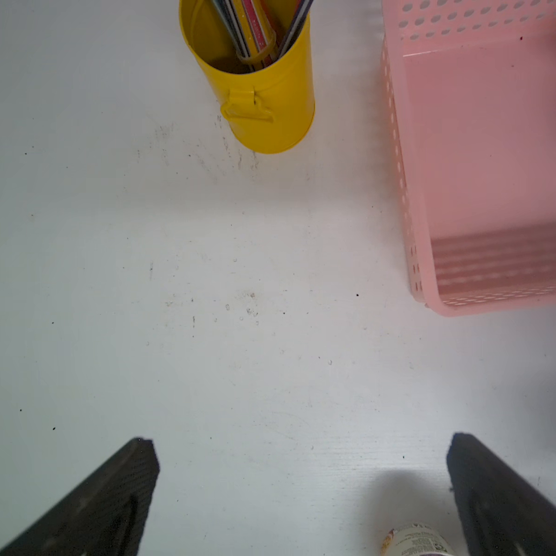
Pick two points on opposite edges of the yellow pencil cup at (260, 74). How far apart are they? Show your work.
Physical size ≈ 8.2 cm
Edge pixels: (207, 78), (311, 71)
Size in pixels = sqrt((311 - 207)^2 + (78 - 71)^2) = 104 px
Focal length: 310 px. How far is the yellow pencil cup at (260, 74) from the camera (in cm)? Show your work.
Depth = focal length * physical size / size in pixels = 310 * 8.2 / 104 = 24.4 cm
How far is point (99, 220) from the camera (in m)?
0.327
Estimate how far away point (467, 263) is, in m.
0.298
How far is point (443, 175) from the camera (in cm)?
30.5
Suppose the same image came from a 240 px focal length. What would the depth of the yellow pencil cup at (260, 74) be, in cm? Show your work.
Depth = focal length * physical size / size in pixels = 240 * 8.2 / 104 = 18.9 cm
